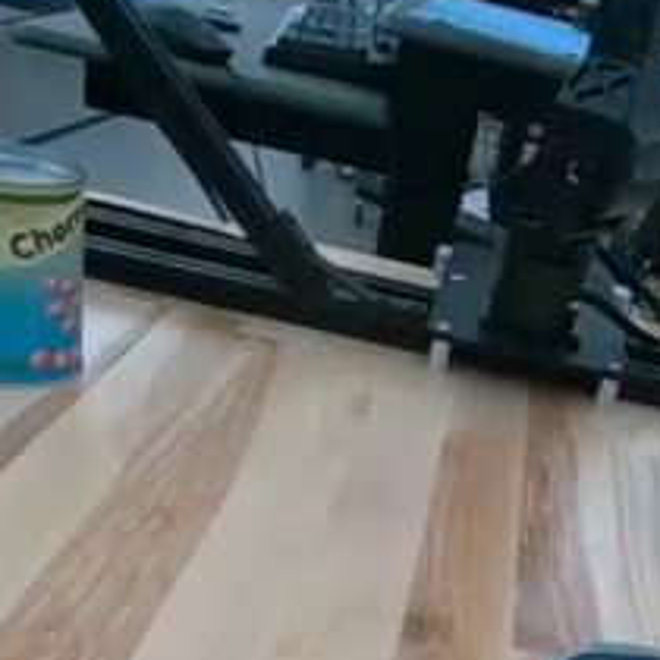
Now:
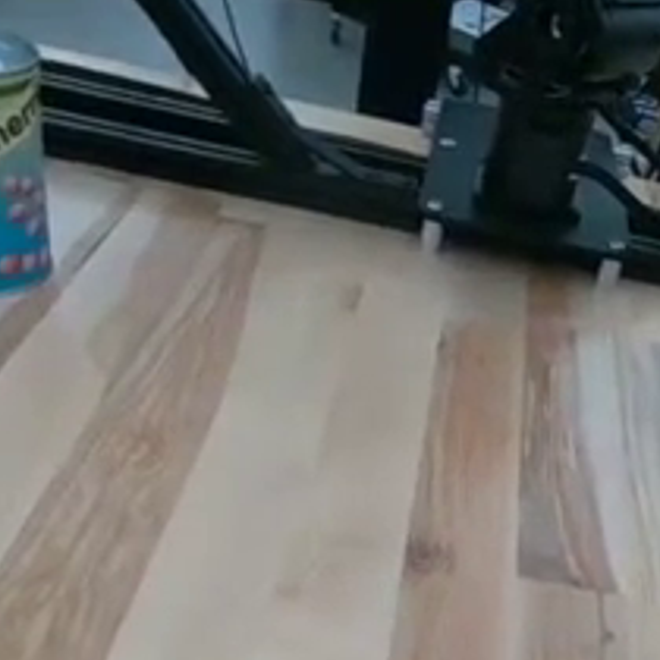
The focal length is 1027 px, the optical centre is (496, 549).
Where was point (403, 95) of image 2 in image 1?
[419, 249]
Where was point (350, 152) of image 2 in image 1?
[366, 282]
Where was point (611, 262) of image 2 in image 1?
[609, 381]
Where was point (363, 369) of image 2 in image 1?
[370, 464]
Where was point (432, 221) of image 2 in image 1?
[440, 341]
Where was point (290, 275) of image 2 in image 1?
[304, 384]
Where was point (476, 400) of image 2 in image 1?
[477, 495]
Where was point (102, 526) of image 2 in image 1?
[111, 585]
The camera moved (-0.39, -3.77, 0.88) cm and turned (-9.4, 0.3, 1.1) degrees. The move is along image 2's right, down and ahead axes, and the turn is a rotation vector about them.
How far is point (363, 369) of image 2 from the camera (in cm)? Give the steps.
Same point in image 1: (370, 464)
Lens distortion: small
With the camera's turn undone = (370, 464) rotated by (9.4, -0.3, -1.1) degrees = (358, 293)
Disparity in y = 293 − 369 = -76 px
Pixels from centre = 293 − 549 = -256 px
Depth = (focal length × move down − pixels from centre × move ahead) / disparity = (1027 × (-3.77) − (-256) × 0.88) / (-76) = (-3871.79 − (-225.28)) / (-76) = -3646.51 / (-76) = 48.0 cm
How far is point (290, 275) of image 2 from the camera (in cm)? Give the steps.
Same point in image 1: (304, 384)
Lens distortion: small
With the camera's turn undone = (304, 384) rotated by (9.4, -0.3, -1.1) degrees = (285, 209)
Disparity in y = 209 − 275 = -66 px
Pixels from centre = 209 − 549 = -340 px
Depth = (focal length × move down − pixels from centre × move ahead) / disparity = (1027 × (-3.77) − (-340) × 0.88) / (-66) = (-3871.79 − (-299.2)) / (-66) = -3572.59 / (-66) = 54.1 cm
